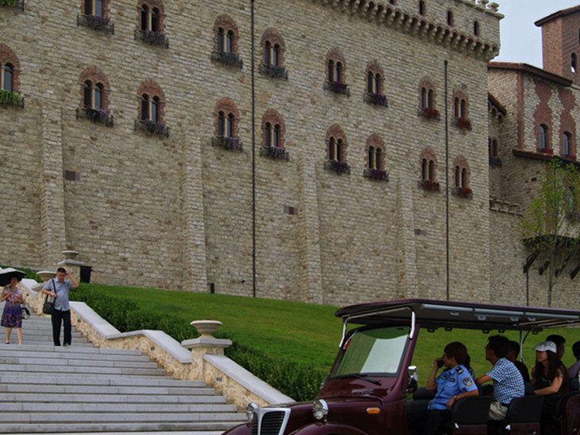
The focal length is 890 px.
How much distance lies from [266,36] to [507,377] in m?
29.6

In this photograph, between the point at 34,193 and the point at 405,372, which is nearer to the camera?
the point at 405,372

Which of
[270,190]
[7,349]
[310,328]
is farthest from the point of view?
[270,190]

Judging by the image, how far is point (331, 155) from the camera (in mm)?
39209

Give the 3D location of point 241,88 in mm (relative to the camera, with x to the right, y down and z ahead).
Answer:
(-2005, -5290, 36774)

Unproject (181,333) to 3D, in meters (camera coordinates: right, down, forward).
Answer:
(-2.13, 2.28, 17.58)

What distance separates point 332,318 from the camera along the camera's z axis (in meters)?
28.0

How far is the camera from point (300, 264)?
3696cm

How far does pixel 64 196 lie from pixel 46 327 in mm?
12346

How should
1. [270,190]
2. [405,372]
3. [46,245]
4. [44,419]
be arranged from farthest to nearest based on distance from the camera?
[270,190] → [46,245] → [44,419] → [405,372]

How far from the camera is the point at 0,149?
30.2 m

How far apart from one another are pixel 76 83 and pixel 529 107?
88.3ft

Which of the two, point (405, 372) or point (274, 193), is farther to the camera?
point (274, 193)

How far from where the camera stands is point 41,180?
30638mm

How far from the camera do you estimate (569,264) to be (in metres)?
48.2

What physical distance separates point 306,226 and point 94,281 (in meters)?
9.69

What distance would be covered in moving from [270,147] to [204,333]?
21949 mm

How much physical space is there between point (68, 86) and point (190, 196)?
598cm

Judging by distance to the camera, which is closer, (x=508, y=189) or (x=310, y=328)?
(x=310, y=328)

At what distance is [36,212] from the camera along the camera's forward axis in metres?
30.5

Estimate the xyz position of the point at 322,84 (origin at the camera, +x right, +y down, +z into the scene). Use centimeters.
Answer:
(144, -584, 3948)

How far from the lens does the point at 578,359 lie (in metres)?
11.3

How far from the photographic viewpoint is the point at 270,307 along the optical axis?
1118 inches
